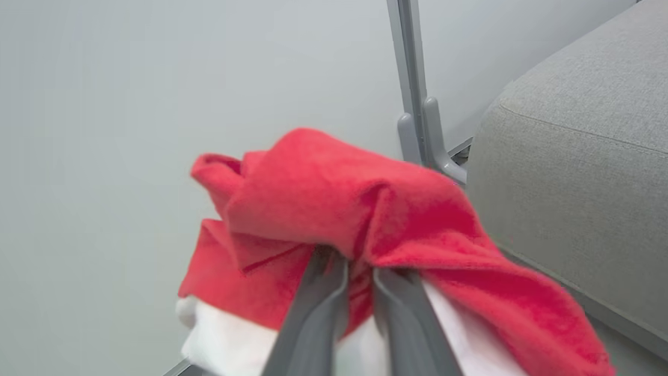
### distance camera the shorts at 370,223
85 mm

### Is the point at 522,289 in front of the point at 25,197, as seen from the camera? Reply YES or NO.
YES

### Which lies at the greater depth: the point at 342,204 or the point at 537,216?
the point at 537,216

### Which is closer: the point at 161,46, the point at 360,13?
the point at 161,46

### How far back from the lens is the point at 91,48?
420 mm

